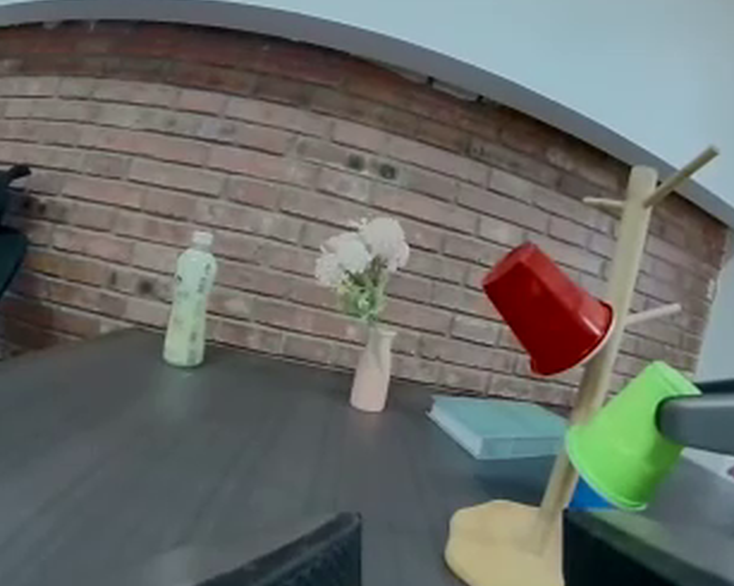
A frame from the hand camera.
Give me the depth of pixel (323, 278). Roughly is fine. ~48 cm
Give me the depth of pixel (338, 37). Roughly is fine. ~69 cm
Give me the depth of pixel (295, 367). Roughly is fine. ~74 cm
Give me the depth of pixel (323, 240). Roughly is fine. ~79 cm
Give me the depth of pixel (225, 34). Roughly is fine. ~77 cm
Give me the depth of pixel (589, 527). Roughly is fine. ~8 cm
